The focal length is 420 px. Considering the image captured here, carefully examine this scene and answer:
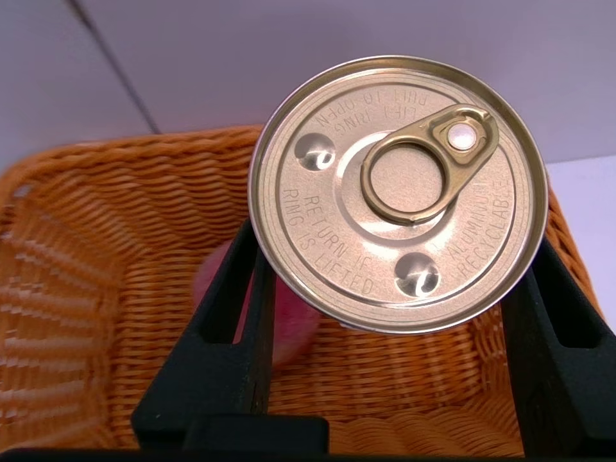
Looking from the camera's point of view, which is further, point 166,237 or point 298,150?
point 166,237

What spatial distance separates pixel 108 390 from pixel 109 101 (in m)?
0.166

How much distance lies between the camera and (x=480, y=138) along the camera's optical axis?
0.094 meters

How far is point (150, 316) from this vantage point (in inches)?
10.94

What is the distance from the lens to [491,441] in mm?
187

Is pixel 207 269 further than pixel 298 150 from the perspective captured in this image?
Yes

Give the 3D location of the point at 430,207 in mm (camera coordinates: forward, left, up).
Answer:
(89, -27, 5)

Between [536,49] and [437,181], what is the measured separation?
0.172 metres

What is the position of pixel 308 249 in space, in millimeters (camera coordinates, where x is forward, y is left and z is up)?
(93, 0, -4)

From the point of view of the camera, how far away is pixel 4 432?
0.665 feet

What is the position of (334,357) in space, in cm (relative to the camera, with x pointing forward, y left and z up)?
(26.1, -1.7, -7.9)

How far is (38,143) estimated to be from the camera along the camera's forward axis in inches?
9.48

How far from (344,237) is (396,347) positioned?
0.189m

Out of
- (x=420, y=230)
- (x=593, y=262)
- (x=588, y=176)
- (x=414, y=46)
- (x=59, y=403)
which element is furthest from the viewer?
(x=588, y=176)

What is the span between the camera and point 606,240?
288mm

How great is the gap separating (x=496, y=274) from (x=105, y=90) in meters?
0.202

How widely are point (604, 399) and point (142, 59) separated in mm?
211

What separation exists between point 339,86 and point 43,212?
21.0cm

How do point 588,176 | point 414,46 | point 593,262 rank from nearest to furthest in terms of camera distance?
point 414,46 < point 593,262 < point 588,176

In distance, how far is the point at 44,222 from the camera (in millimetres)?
244

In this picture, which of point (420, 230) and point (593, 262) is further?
point (593, 262)

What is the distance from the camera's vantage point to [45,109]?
8.63 inches

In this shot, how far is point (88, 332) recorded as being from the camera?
10.21 inches
